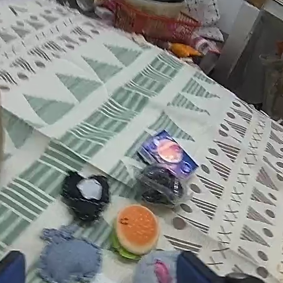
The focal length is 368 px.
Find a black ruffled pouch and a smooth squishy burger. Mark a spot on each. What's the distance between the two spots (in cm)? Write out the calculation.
Black ruffled pouch: pixel (86, 193), depth ≈ 39.5 cm
Smooth squishy burger: pixel (137, 230), depth ≈ 36.4 cm
Difference across the image ≈ 6.3 cm
Depth difference = 39.5 - 36.4 = 3.1 cm
Straight-line distance = √(difference across the image² + depth difference²) = √(6.3² + 3.1²) = 7.0 cm
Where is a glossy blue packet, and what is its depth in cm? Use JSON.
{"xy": [167, 153], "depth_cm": 46.3}
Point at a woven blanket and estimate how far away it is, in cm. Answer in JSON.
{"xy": [106, 88], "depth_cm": 58.2}
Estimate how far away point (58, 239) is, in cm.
35.0
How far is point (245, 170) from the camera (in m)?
0.53
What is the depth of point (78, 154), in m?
0.44
